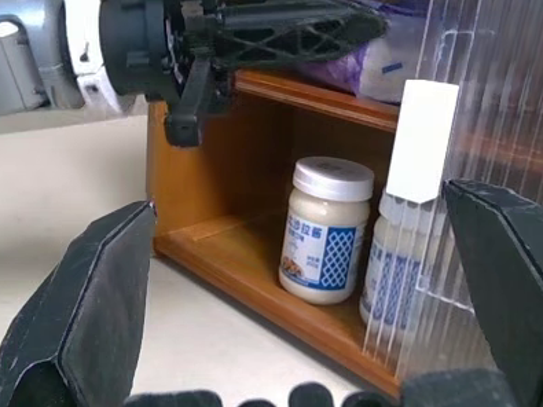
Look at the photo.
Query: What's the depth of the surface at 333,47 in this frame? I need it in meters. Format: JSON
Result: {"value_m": 0.231}
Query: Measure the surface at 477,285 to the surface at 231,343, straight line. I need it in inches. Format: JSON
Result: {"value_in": 11.2}
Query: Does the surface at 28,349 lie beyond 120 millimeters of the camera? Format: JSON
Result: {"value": false}
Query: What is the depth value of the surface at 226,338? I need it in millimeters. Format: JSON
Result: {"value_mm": 366}
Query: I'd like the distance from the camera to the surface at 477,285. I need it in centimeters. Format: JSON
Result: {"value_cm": 9.6}
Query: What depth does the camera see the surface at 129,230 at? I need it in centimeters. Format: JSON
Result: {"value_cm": 9.2}
